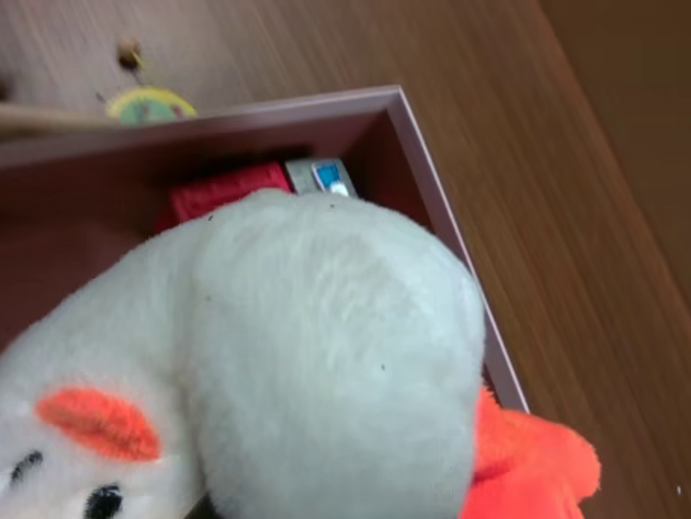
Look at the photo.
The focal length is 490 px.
Tell me the distance between pixel column 611, row 356 and pixel column 272, row 44.
Options: 30.7 centimetres | 6.5 centimetres | 14.1 centimetres | 66.8 centimetres
=> 30.7 centimetres
So how far is pixel column 380, row 18 from pixel column 86, row 268?
Options: 40.0 centimetres | 9.8 centimetres | 15.7 centimetres | 25.0 centimetres
=> 25.0 centimetres
Please tell me the depth of pixel column 611, row 356 as seen from the camera.
Options: 80.2 centimetres | 52.6 centimetres | 122.4 centimetres | 34.5 centimetres
=> 34.5 centimetres
